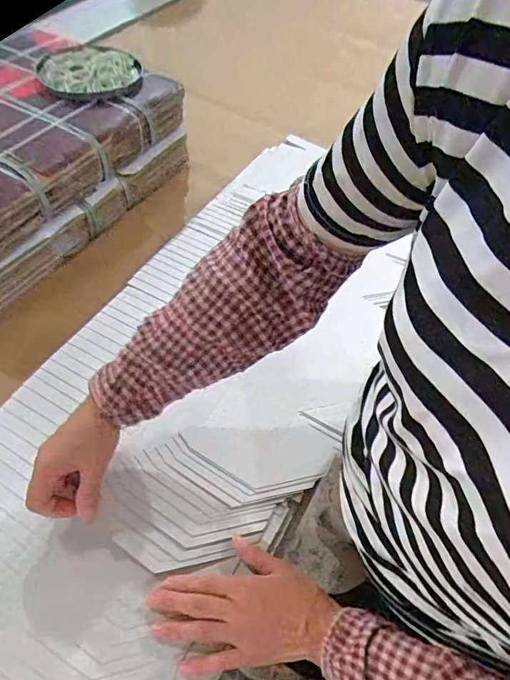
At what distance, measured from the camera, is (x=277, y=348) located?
1.453 ft

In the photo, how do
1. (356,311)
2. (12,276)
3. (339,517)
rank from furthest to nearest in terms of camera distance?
(339,517), (356,311), (12,276)

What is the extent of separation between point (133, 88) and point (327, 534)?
1.111 meters

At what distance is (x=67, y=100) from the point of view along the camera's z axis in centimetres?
71.7

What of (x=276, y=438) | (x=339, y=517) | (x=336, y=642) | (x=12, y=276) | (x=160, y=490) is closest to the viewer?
(x=336, y=642)

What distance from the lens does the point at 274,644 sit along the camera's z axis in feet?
1.322

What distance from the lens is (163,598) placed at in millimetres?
426

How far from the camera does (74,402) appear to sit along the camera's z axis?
1.892 feet

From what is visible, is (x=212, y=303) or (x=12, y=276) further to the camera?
(x=12, y=276)

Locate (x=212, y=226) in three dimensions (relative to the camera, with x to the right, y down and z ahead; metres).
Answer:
(-0.076, -0.202, 0.803)

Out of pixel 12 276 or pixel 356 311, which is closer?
pixel 12 276

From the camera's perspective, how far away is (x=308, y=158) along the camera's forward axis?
0.966 metres

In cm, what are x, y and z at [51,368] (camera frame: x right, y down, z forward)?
(-27.1, 3.7, 59.9)

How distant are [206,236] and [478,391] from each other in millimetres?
648

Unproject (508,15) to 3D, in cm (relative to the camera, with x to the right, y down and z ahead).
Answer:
(10.8, -13.7, 19.1)

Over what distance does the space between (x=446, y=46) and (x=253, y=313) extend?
0.247m

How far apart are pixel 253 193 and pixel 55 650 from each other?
0.748 m

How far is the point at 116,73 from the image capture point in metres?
0.770

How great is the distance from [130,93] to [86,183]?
0.181 metres

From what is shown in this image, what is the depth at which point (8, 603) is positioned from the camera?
0.420 meters

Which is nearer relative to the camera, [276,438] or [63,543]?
[63,543]

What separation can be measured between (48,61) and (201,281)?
63.9cm

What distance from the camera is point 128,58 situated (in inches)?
31.40
